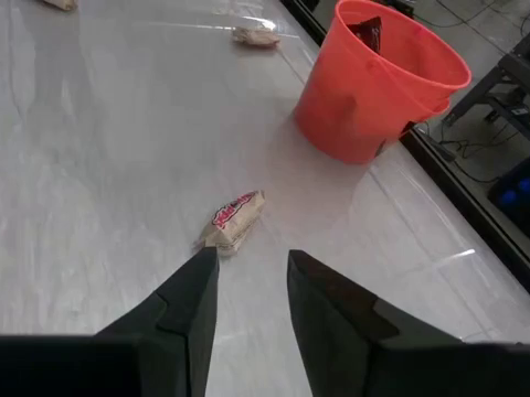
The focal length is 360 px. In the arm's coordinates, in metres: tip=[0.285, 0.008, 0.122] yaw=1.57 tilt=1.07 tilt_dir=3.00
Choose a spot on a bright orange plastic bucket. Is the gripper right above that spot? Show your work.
Bright orange plastic bucket: pixel (372, 92)
Going straight down, the gripper lands at: (182, 371)
Gap right in the image ≈ 0.139 m
Gap up in the image ≈ 0.215 m
Image right, in the arm's axes = (cos(yaw), sin(yaw)) = (cos(1.57), sin(1.57)) = (0.001, 1.000)
Image up, in the arm's axes = (-sin(yaw), cos(yaw)) = (-1.000, 0.001)
Move = gap right × image right + gap up × image up = 0.139 × (0.001, 1.000) + 0.215 × (-1.000, 0.001) = (-0.215, 0.139) m
Target = tip + move = (0.285, 0.008) + (-0.215, 0.139) = (0.070, 0.147) m
Distance to move = √((-0.215)² + 0.139²) = 0.256 m
Lined up (within 0.02 m)? 0.256 ≥ 0.02, so no
